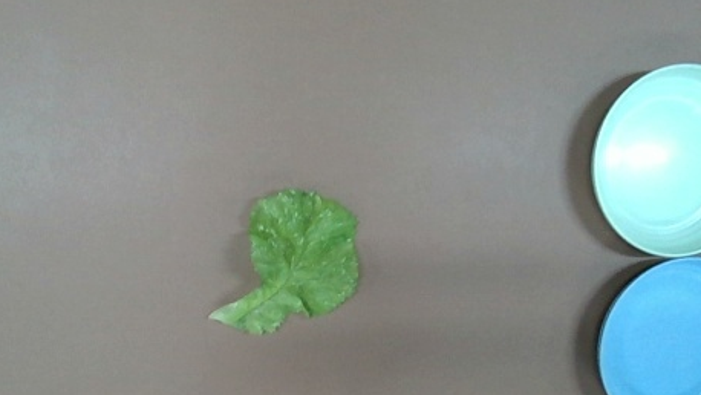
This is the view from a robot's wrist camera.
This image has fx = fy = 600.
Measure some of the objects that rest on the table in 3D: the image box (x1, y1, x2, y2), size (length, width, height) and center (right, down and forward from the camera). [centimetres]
green lettuce leaf: [210, 190, 358, 334]; [14.9, 12.1, 1.9]; [-5.4, 7.0, 58.4] cm

